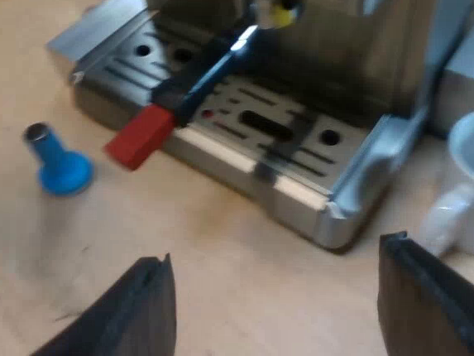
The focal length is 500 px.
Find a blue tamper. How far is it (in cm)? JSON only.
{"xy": [59, 165], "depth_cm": 46.8}
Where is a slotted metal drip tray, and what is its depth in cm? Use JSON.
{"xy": [262, 127], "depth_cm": 45.9}
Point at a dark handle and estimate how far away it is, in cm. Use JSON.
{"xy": [204, 74], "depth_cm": 34.8}
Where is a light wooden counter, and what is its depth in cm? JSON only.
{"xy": [237, 252], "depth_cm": 44.1}
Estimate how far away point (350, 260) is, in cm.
42.9
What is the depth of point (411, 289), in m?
0.099
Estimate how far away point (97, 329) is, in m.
0.082
